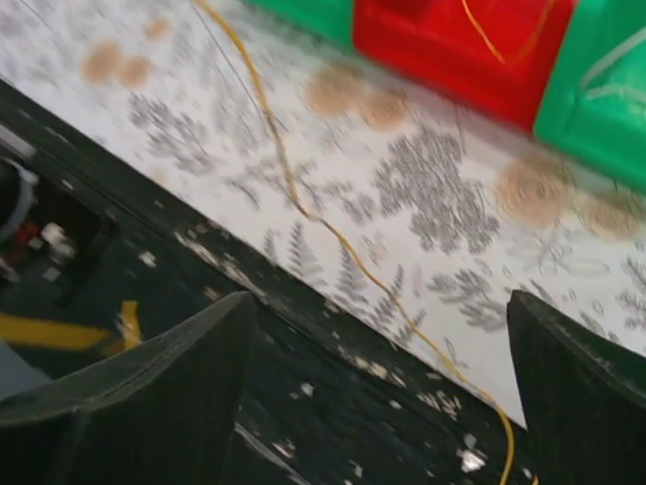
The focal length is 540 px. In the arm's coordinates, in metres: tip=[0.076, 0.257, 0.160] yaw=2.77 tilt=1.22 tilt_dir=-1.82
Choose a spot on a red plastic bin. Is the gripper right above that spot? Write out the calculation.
Red plastic bin: at (414, 26)
Going straight down, the gripper lands at: (475, 357)
Gap right in the image ≈ -0.014 m
Gap up in the image ≈ 0.170 m
Image right, in the arm's axes = (cos(yaw), sin(yaw)) = (cos(2.77), sin(2.77)) = (-0.932, 0.363)
Image up, in the arm's axes = (-sin(yaw), cos(yaw)) = (-0.363, -0.932)
Move = gap right · image right + gap up · image up = -0.014 · (-0.932, 0.363) + 0.170 · (-0.363, -0.932) = (-0.049, -0.164) m
New position = tip + move = (0.076, 0.257) + (-0.049, -0.164) = (0.027, 0.093) m
Length of the move = √((-0.049)² + (-0.164)²) = 0.171 m
Lined up (within 0.02 m)? 0.171 ≥ 0.02, so no
